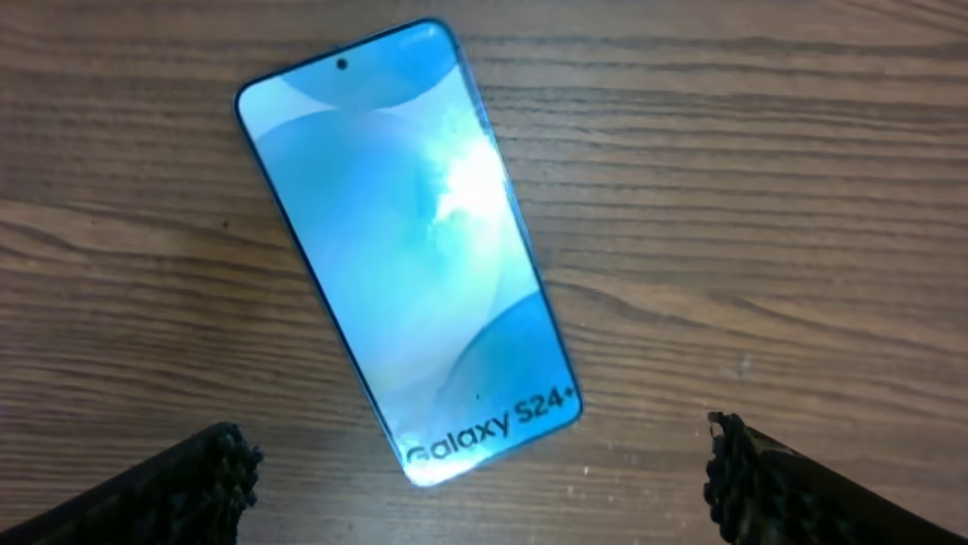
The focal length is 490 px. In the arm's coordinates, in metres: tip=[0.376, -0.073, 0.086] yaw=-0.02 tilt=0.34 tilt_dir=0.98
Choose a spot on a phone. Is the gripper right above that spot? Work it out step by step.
Phone: pixel (365, 120)
Spot straight below the gripper: (438, 327)
Error right in the picture ≈ -0.023 m
Error up in the picture ≈ 0.071 m
Picture right, in the arm's axes = (cos(yaw), sin(yaw)) = (cos(-0.02), sin(-0.02)) = (1.000, -0.020)
Picture up, in the arm's axes = (-sin(yaw), cos(yaw)) = (0.020, 1.000)
Move = error right × picture right + error up × picture up = -0.023 × (1.000, -0.020) + 0.071 × (0.020, 1.000) = (-0.022, 0.071) m
Target = tip + move = (0.376, -0.073) + (-0.022, 0.071) = (0.354, -0.002) m
Length of the move = √((-0.022)² + 0.071²) = 0.074 m
Lined up (within 0.02 m)? 0.074 ≥ 0.02, so no
